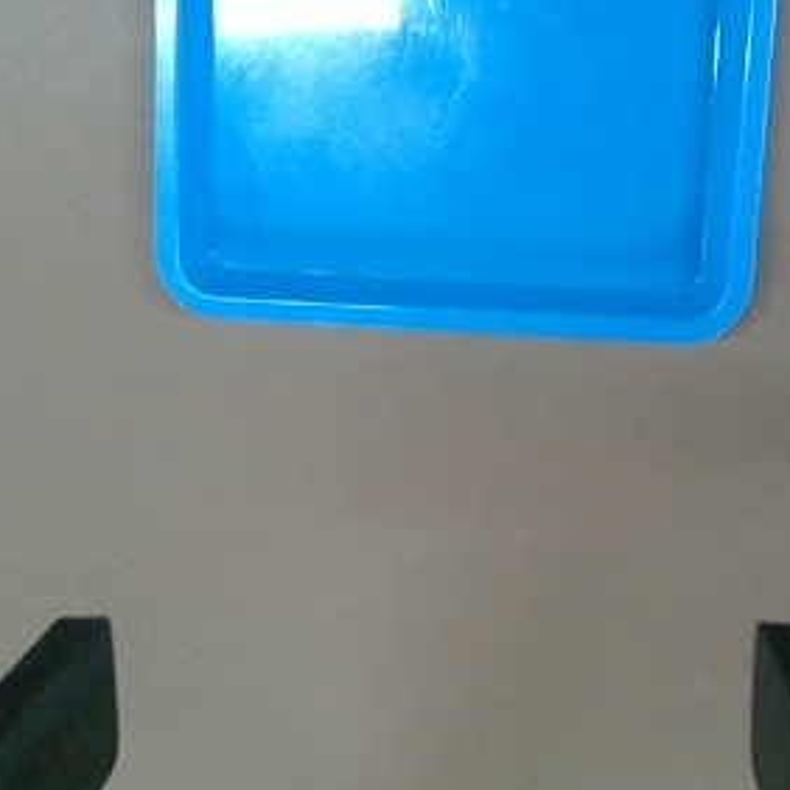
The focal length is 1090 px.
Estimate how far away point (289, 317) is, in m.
0.614
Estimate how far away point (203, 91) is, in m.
0.615
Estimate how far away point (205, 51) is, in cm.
61.2
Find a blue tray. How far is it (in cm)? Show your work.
Location: (466, 65)
Endpoints: (159, 74), (766, 98)
Apparent span = √((766 - 159)² + (98 - 74)²) = 607 px
True span ≈ 33.2 cm
Distance = focal length · true span / apparent span = 1090 · 33.2 / 607 = 59.6 cm
